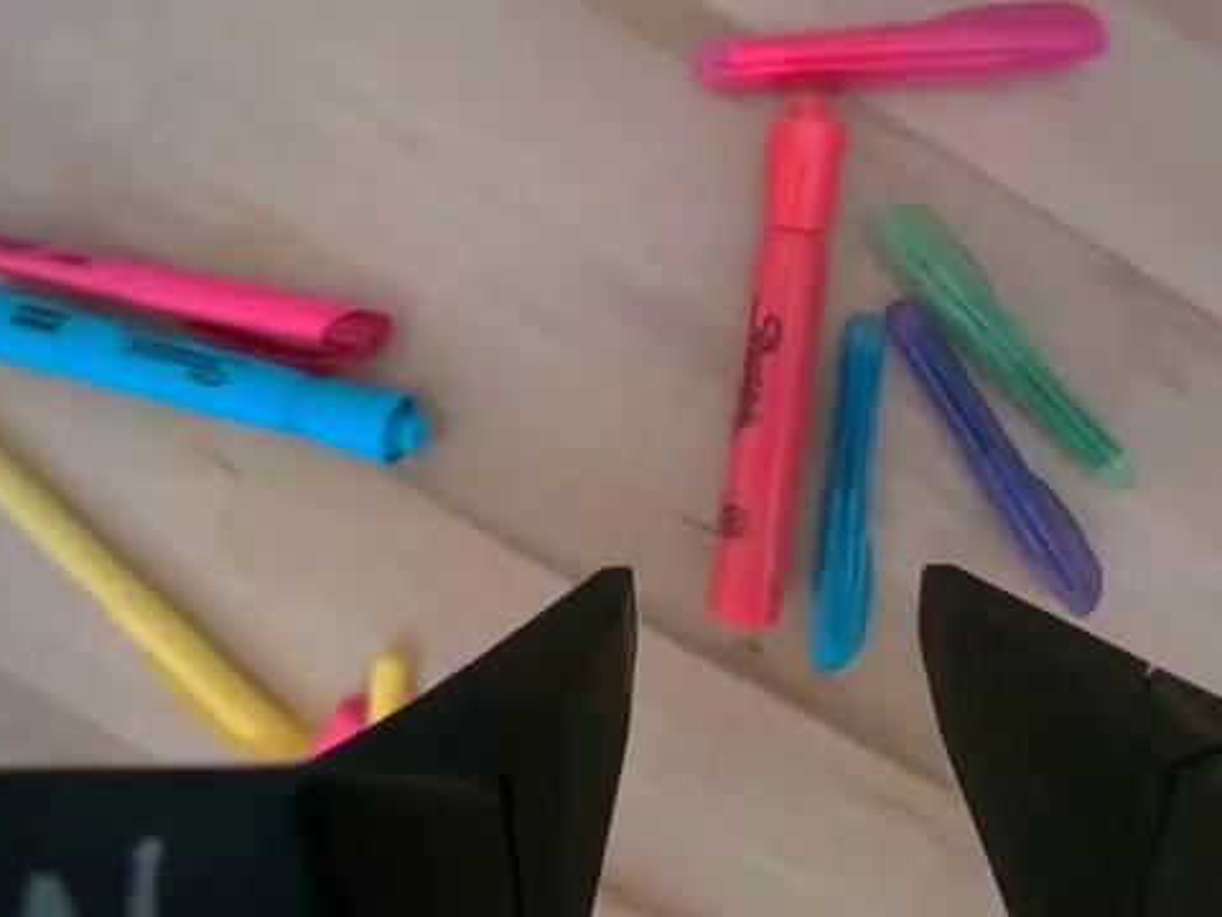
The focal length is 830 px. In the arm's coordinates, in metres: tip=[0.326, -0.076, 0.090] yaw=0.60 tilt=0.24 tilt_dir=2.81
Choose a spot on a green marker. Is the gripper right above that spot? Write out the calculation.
Green marker: pixel (933, 266)
Spot straight below the gripper: (809, 481)
Error right in the picture ≈ 0.028 m
Error up in the picture ≈ 0.052 m
Picture right, in the arm's axes = (cos(yaw), sin(yaw)) = (cos(0.60), sin(0.60)) = (0.825, 0.565)
Picture up, in the arm's axes = (-sin(yaw), cos(yaw)) = (-0.565, 0.825)
Move = error right · picture right + error up · picture up = 0.028 · (0.825, 0.565) + 0.052 · (-0.565, 0.825) = (-0.006, 0.059) m
Goal = tip + move = (0.326, -0.076) + (-0.006, 0.059) = (0.320, -0.017) m
Length of the move = √((-0.006)² + 0.059²) = 0.059 m
Lined up (within 0.02 m)? 0.059 ≥ 0.02, so no
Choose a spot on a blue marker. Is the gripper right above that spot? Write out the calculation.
Blue marker: pixel (31, 332)
Spot straight below the gripper: (809, 481)
Error right in the picture ≈ -0.185 m
Error up in the picture ≈ 0.038 m
Picture right, in the arm's axes = (cos(yaw), sin(yaw)) = (cos(0.60), sin(0.60)) = (0.825, 0.565)
Picture up, in the arm's axes = (-sin(yaw), cos(yaw)) = (-0.565, 0.825)
Move = error right · picture right + error up · picture up = -0.185 · (0.825, 0.565) + 0.038 · (-0.565, 0.825) = (-0.174, -0.073) m
Goal = tip + move = (0.326, -0.076) + (-0.174, -0.073) = (0.152, -0.149) m
Length of the move = √((-0.174)² + (-0.073)²) = 0.189 m
Lined up (within 0.02 m)? 0.189 ≥ 0.02, so no
